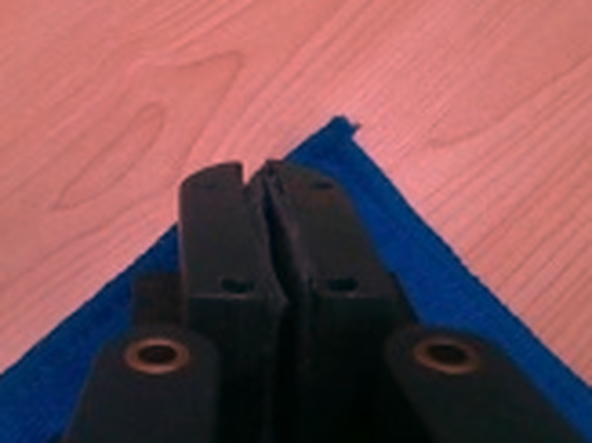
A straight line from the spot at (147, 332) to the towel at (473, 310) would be 11.6 cm long.
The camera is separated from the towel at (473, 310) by 18.1 cm.
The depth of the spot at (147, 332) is 7.8 cm.
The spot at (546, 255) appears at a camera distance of 19.2 cm.
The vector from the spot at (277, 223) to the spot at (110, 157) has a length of 8.6 cm.
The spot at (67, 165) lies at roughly 17.9 cm from the camera.
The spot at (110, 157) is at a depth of 18.1 cm.
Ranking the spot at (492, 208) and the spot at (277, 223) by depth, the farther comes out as the spot at (492, 208).
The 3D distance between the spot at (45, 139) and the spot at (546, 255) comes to 12.0 cm.
